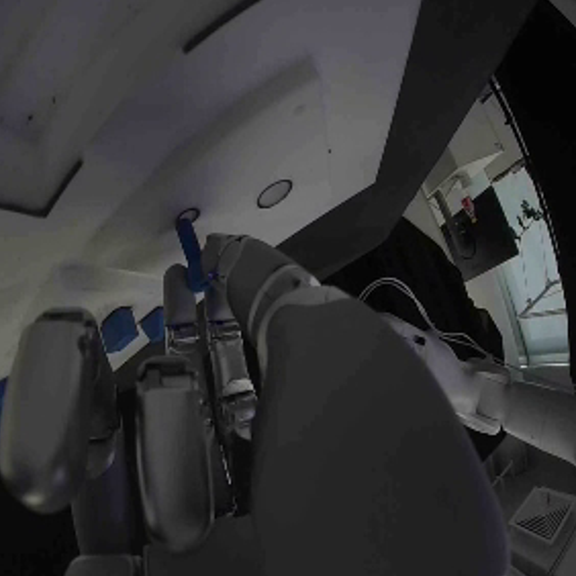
I want to know how far the point at (305, 178) is from the camera. 6.2 inches
Which sits closer to the camera, the point at (154, 190) or the point at (305, 201), in this frame? The point at (154, 190)
Which sits in front relative to the camera, the point at (483, 154) or the point at (94, 146)? The point at (94, 146)
From the camera's point of view, which is nearer: the point at (209, 174) or the point at (240, 72)? The point at (240, 72)
In the actual world, the point at (154, 190) is how far from the point at (240, 72)? 1.9 inches
Between the point at (94, 146) and the point at (209, 174), how far is it? 1.9 inches
How far apart are the point at (305, 178) and the point at (305, 201) in real space, point to point? 1.2 inches
